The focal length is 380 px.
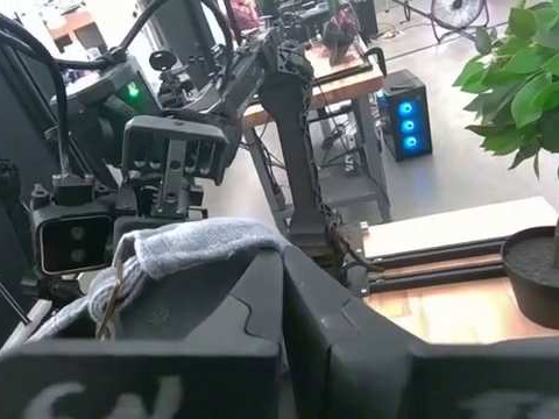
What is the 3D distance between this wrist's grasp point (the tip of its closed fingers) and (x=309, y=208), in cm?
52.5

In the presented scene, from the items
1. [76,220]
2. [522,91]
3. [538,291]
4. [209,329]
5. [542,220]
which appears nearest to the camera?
[209,329]

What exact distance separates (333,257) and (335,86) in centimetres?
127.3

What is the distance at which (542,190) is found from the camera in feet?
6.53

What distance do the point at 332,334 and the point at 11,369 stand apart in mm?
46

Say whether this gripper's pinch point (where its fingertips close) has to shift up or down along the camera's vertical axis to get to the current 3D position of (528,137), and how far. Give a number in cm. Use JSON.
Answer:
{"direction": "up", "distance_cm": 8.4}

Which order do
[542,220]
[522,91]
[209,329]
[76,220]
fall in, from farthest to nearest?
[542,220] → [522,91] → [76,220] → [209,329]

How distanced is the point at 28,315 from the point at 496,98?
9.657ft

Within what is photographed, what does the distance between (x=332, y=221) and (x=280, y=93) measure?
9.58 inches

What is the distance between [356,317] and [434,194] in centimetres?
232.4

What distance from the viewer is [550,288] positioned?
1.622 feet

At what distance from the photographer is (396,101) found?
242.3cm

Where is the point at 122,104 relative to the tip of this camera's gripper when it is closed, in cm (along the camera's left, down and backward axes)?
(12.7, -10.3, -18.3)

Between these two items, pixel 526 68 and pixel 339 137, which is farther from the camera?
pixel 339 137

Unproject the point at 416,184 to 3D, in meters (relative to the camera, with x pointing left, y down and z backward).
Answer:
(-0.822, -0.152, -2.373)

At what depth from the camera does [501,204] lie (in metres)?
0.78

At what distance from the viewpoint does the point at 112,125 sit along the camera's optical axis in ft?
0.96

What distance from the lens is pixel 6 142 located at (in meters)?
2.31

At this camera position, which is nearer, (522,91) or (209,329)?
(209,329)

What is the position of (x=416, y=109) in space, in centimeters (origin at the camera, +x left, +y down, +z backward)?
(-85.2, -62.6, -245.1)

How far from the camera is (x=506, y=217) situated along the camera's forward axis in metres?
0.74

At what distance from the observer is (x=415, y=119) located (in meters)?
2.48

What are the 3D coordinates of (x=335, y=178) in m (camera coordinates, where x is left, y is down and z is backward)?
(-0.338, -0.189, -2.351)

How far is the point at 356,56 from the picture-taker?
195.6 centimetres

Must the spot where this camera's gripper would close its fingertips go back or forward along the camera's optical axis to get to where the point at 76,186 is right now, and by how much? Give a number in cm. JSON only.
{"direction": "forward", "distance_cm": 14.6}

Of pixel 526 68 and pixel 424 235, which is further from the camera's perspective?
pixel 424 235

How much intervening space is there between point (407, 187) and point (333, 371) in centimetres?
244.3
